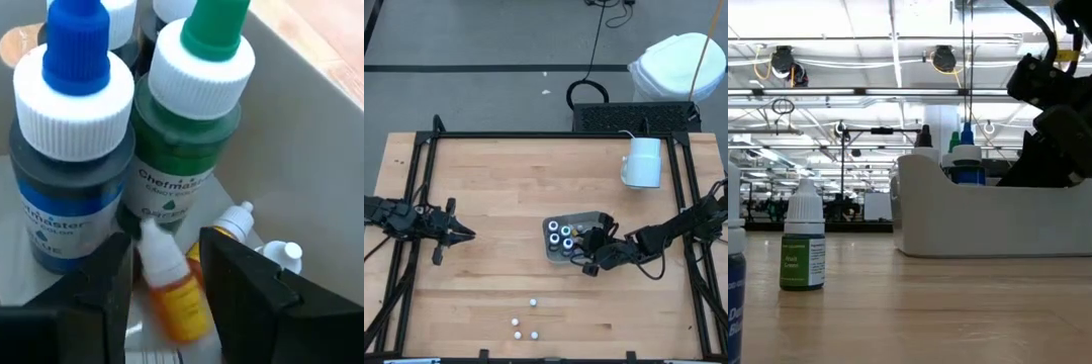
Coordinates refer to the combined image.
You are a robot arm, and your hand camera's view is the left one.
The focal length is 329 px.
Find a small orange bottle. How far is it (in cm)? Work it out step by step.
Position in the image: (171, 278)
Edge pixels: (141, 222), (196, 339)
Size in the image = sqrt((196 - 141)^2 + (339 - 222)^2) = 129 px
True size ≈ 5.0 cm
Distance = focal length * true size / size in the image = 329 * 5.0 / 129 = 12.8 cm
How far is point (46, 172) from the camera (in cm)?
8.6
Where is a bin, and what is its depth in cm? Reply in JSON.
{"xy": [357, 173], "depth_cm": 11.4}
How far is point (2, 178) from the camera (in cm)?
16.8
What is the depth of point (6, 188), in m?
0.17
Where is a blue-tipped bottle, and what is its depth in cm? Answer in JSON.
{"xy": [67, 152], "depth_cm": 8.0}
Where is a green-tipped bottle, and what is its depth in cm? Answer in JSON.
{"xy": [189, 132], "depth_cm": 9.8}
